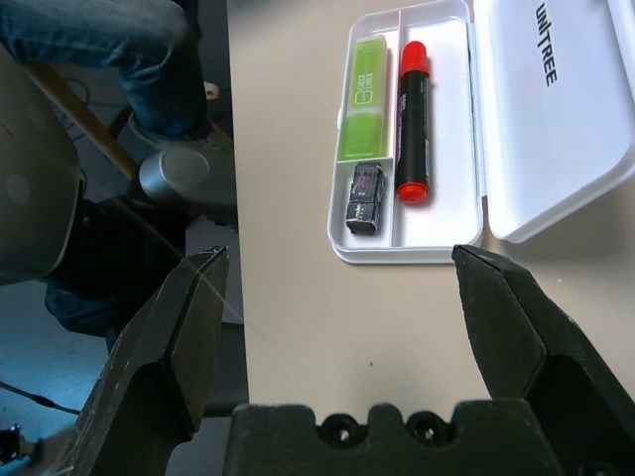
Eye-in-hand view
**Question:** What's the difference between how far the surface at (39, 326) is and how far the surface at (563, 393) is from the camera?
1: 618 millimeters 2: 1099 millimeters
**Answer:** 2

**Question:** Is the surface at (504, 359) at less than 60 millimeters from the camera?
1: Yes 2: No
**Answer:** 2

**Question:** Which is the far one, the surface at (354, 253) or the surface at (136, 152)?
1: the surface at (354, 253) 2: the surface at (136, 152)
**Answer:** 2

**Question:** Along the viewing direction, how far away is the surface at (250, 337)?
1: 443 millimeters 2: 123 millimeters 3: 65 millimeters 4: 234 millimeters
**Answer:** 4

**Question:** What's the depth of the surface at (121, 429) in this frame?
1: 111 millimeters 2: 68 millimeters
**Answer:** 2

